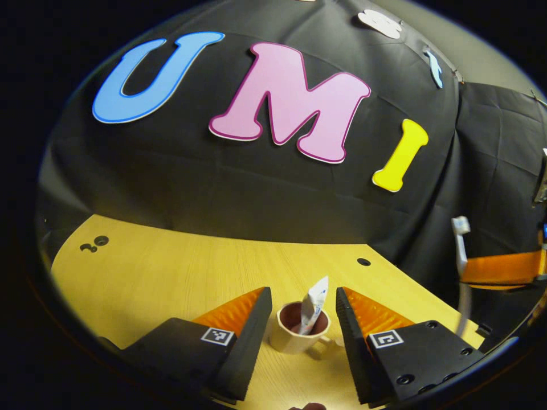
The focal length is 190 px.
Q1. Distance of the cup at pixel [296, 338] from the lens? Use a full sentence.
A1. From the viewpoint of this photo, the cup at pixel [296, 338] is 18.3 cm away.

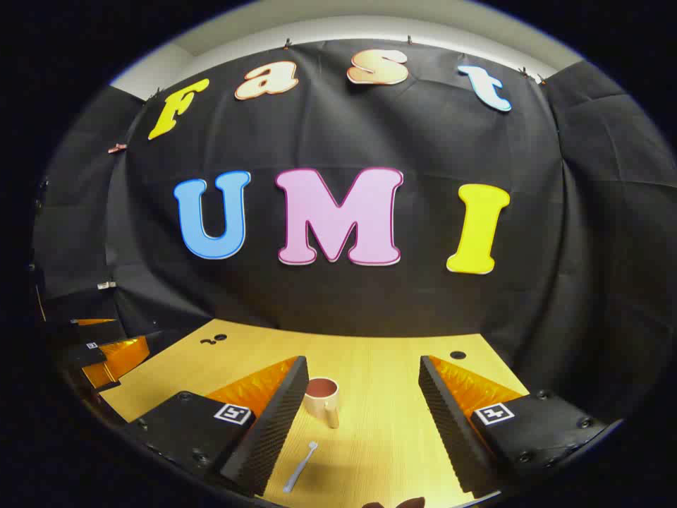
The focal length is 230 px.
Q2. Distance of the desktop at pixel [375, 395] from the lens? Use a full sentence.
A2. From the viewpoint of this photo, the desktop at pixel [375, 395] is 44.2 cm away.

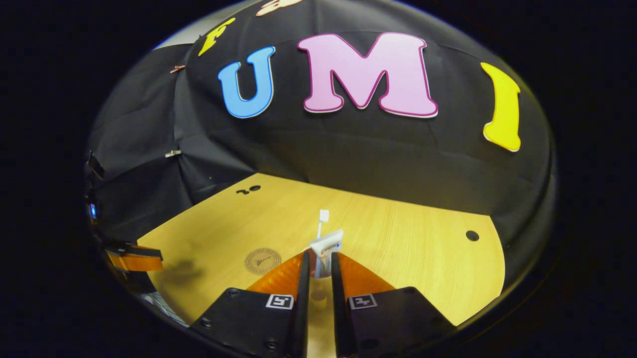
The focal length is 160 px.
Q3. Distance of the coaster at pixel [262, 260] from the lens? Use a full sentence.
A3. From the viewpoint of this photo, the coaster at pixel [262, 260] is 31.2 cm away.

